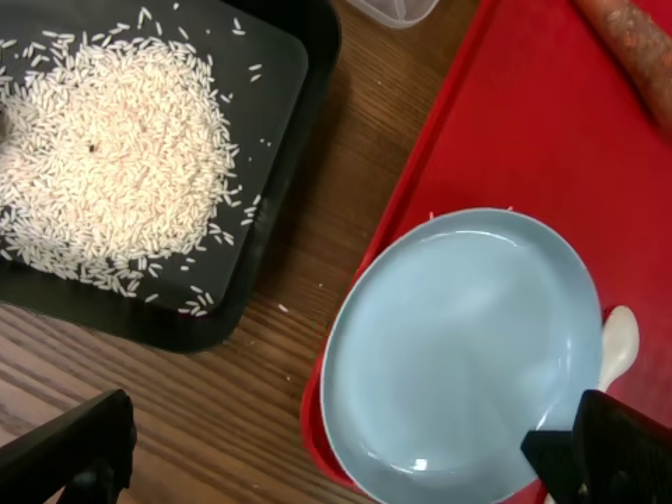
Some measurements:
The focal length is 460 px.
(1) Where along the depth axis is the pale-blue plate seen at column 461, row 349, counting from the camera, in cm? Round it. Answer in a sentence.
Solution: The camera is separated from the pale-blue plate seen at column 461, row 349 by 28 centimetres.
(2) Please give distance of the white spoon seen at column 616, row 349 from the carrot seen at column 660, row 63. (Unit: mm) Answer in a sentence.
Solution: Taking depth into account, the white spoon seen at column 616, row 349 and the carrot seen at column 660, row 63 are 187 millimetres apart.
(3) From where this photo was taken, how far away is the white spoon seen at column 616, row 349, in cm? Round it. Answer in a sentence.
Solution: Looking through the camera, the white spoon seen at column 616, row 349 is about 30 centimetres away.
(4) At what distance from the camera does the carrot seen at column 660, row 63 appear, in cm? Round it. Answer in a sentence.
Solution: The carrot seen at column 660, row 63 is at a depth of 27 centimetres.
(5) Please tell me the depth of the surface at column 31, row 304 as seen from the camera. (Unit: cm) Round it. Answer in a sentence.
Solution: From the viewpoint of this photo, the surface at column 31, row 304 is 21 centimetres away.
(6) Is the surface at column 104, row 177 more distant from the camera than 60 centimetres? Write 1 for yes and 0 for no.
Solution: 0
